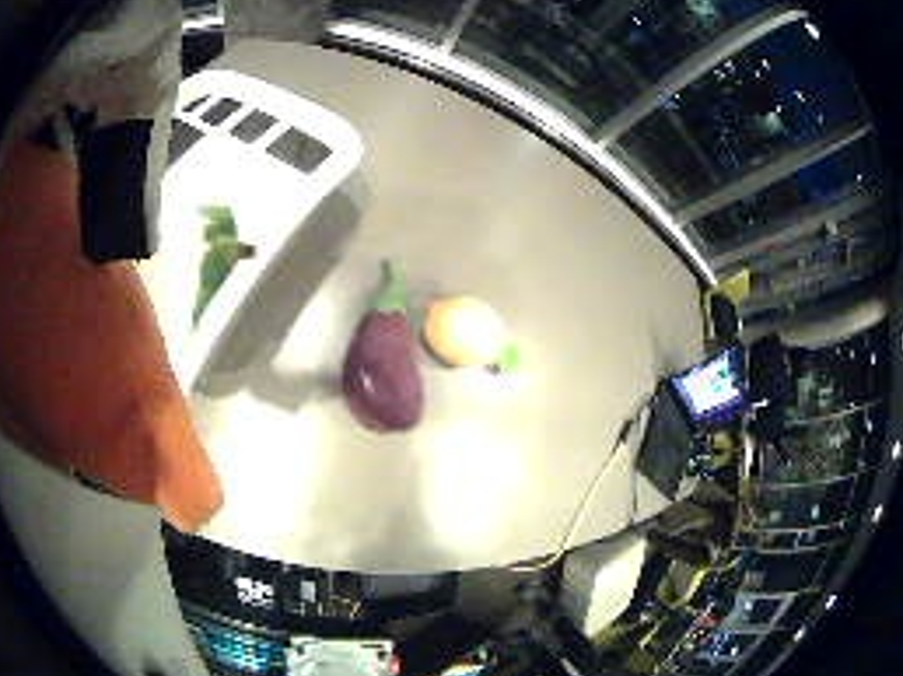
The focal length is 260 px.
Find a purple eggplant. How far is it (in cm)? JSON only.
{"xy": [383, 394], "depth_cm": 24.8}
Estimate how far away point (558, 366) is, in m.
0.450
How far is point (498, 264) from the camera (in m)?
0.443
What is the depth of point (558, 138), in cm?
136.2
